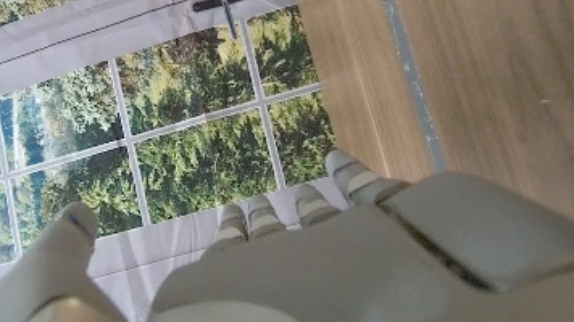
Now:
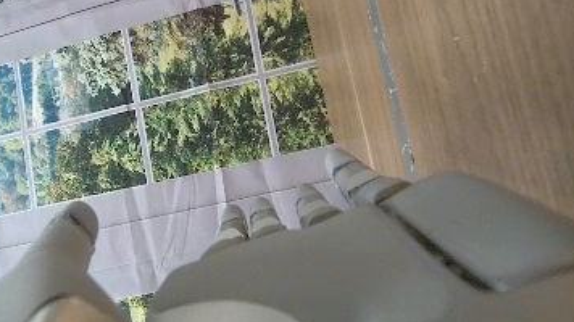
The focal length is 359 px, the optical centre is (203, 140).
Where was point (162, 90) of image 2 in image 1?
[155, 123]
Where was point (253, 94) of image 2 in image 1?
[254, 122]
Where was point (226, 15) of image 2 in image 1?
[221, 39]
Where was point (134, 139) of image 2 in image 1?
[127, 177]
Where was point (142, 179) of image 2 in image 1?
[138, 221]
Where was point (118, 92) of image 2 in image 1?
[107, 127]
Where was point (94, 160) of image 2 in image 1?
[84, 202]
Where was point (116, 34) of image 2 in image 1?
[103, 65]
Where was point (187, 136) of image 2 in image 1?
[185, 171]
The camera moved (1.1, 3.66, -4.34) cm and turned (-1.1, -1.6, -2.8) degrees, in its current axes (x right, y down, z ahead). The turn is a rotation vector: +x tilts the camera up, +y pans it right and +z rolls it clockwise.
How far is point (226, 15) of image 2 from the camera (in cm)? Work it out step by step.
Match in image 1: (221, 39)
Lens distortion: small, but non-square pixels can throw off triangulation
Depth by eye ≈ 56.8 cm
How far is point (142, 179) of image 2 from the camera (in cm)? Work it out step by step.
Match in image 1: (138, 221)
Lens distortion: small, but non-square pixels can throw off triangulation
Depth by eye ≈ 57.2 cm
